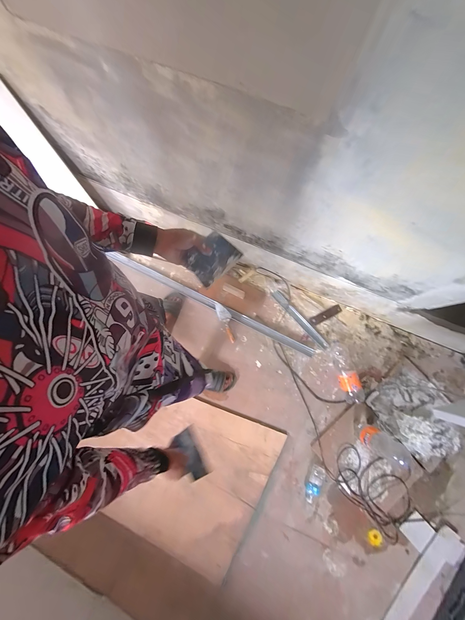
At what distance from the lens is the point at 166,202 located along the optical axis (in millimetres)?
1112

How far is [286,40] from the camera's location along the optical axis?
1.183 feet

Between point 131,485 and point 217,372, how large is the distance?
2.870 feet

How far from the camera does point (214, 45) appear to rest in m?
0.44

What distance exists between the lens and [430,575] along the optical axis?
114.1 centimetres

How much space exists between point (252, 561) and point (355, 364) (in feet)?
3.69

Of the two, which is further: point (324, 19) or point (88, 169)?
point (88, 169)

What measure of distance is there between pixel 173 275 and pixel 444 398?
5.662 ft

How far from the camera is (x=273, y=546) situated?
45.82 inches

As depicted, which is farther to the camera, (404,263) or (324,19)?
(404,263)

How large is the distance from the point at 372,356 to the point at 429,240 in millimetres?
854

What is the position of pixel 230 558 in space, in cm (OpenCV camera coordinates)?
(-0.9, 121.2, 113.5)

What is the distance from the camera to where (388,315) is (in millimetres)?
1290

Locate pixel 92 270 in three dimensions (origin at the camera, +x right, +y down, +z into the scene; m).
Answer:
(-0.169, -0.049, 0.283)

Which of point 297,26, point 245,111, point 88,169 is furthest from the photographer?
point 88,169

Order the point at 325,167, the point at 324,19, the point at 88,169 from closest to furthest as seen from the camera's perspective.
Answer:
the point at 324,19 → the point at 325,167 → the point at 88,169

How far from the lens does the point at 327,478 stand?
1221 millimetres

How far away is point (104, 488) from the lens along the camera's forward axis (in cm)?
36.2

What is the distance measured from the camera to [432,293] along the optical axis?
94.6 centimetres

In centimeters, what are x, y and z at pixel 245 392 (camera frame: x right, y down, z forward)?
(7.4, 47.0, 132.1)

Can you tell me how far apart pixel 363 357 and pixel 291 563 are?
109.2cm

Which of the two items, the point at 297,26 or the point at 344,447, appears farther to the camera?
the point at 344,447

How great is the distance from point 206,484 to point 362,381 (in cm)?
104.3
